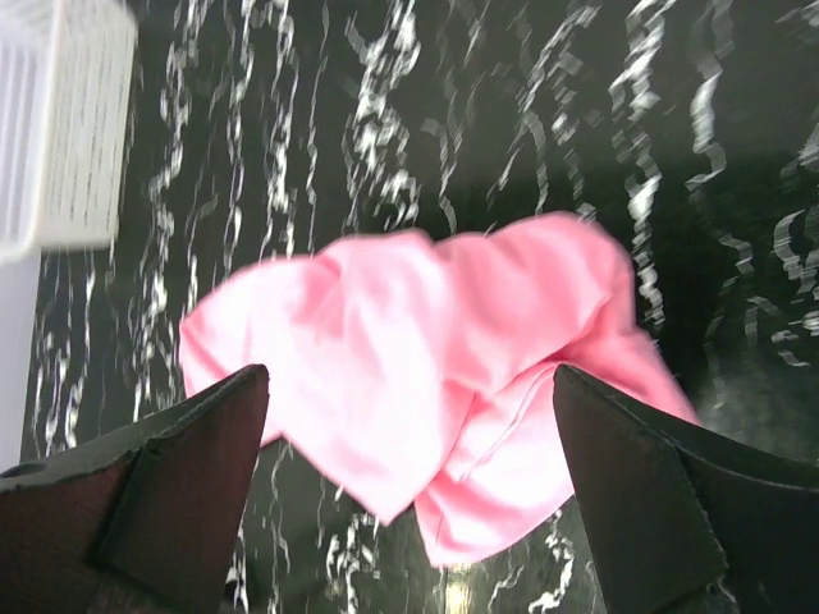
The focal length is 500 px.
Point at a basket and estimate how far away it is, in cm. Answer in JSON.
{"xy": [67, 50], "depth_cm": 50.2}
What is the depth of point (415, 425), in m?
0.338
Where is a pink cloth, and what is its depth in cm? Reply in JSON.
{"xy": [411, 351], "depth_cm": 32.7}
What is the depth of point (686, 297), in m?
0.321
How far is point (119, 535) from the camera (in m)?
0.074
